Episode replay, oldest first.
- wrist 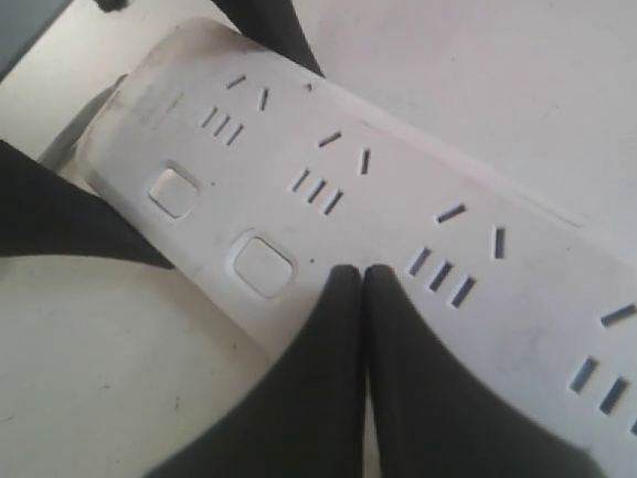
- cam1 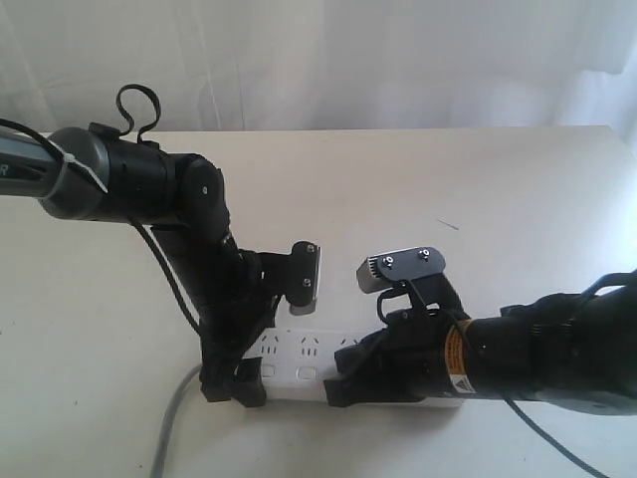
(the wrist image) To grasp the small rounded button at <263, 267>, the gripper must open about 1.0 centimetres.
